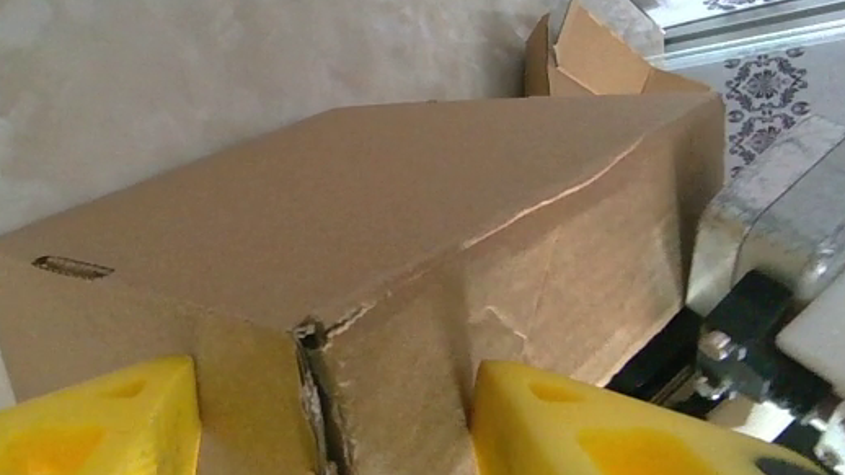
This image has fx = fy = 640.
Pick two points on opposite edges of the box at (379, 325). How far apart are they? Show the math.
Actual size ≈ 17.1 cm
Edges: (1, 342), (672, 312)
Apparent size = sqrt((672 - 1)^2 + (342 - 312)^2) = 672 px
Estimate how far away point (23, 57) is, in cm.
19.9
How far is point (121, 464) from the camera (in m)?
0.063
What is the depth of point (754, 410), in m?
0.158
